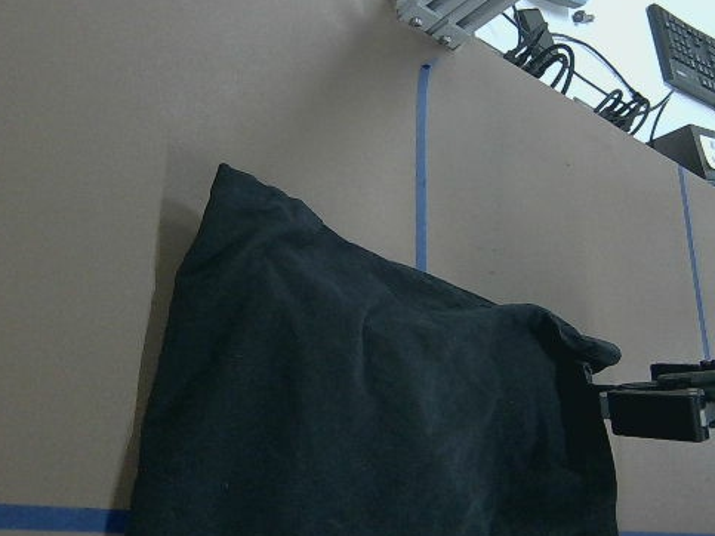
How far away does the point at [221, 390] sit from the point where this was shot, in cm? Answer in JSON.
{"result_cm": 34.7}
How far away does the point at [114, 237] sit from the point where this was shot, in cm? Answer in JSON.
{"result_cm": 35.3}
How far away does the point at [669, 484] sit from the point where this was shot, in cm? Answer in JSON.
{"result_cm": 60.2}
